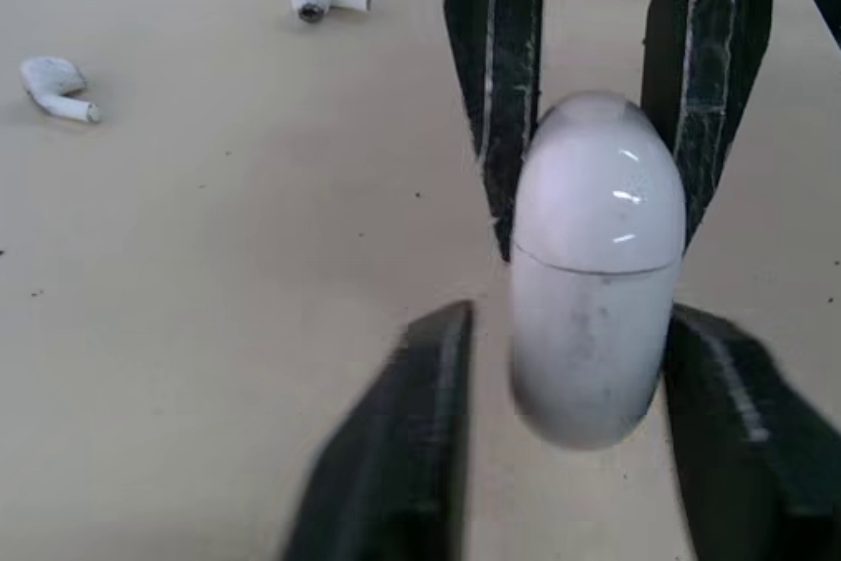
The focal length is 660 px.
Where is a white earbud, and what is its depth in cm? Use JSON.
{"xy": [52, 78], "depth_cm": 20.5}
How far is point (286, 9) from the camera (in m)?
0.245
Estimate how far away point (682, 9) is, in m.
0.096
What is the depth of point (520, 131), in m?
0.096
